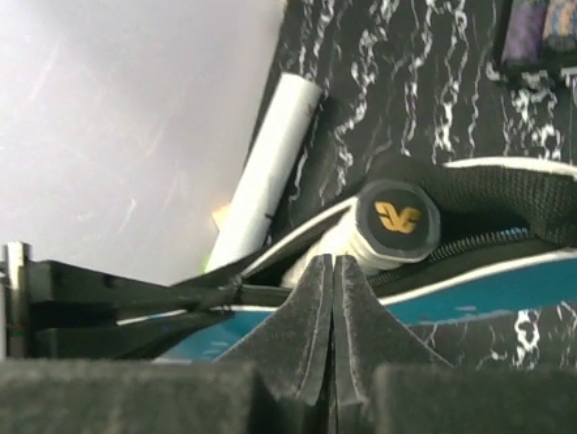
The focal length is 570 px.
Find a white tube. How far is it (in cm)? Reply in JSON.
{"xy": [272, 158], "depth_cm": 82.6}
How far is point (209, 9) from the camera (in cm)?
97.6
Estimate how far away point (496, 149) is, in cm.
63.3
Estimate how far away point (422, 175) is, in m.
0.193
